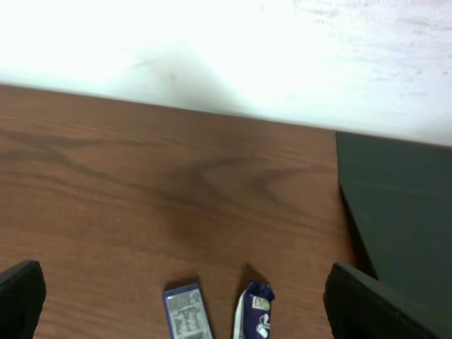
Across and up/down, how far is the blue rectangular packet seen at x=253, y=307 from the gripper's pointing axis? 70 mm to the right and 178 mm down.
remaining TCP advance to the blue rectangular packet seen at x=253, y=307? Approximately 137 mm.
